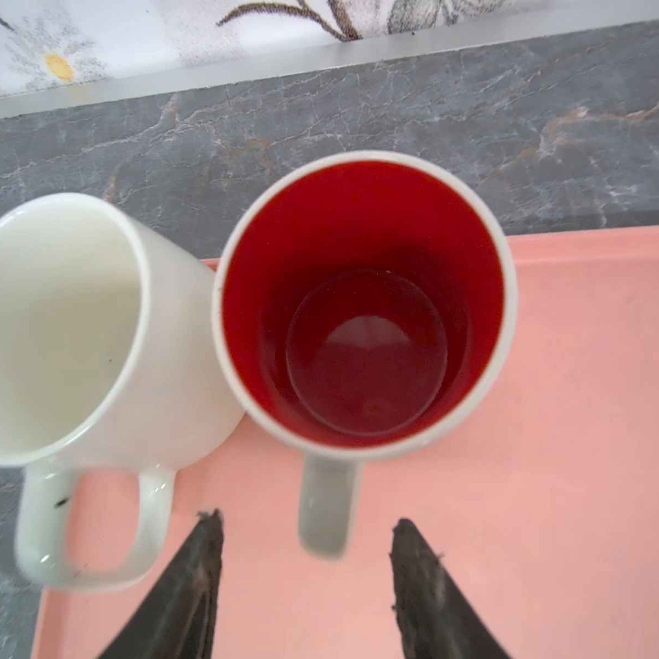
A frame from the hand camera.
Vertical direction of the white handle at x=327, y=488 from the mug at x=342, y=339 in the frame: down
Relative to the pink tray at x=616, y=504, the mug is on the left in the image.
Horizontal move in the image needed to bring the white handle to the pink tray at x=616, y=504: right.
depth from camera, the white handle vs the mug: closer
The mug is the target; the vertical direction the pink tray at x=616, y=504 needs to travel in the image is up.
